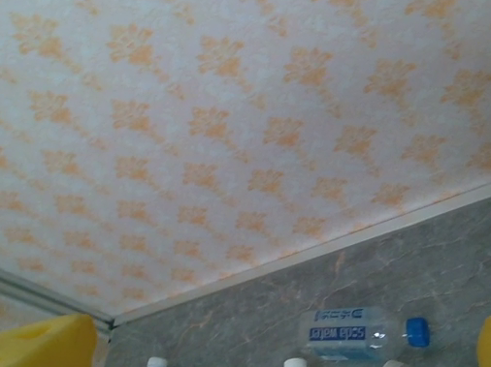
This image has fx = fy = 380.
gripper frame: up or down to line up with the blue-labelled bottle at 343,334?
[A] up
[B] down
B
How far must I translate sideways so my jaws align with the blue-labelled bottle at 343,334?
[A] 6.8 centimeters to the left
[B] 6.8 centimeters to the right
B
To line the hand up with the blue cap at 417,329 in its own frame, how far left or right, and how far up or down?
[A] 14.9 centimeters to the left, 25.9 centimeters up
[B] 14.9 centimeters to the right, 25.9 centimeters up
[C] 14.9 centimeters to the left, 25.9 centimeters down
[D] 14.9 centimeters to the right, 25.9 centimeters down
D
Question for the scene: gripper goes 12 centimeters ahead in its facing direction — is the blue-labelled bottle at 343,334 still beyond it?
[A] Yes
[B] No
A
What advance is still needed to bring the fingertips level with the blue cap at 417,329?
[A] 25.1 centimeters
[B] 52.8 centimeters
A
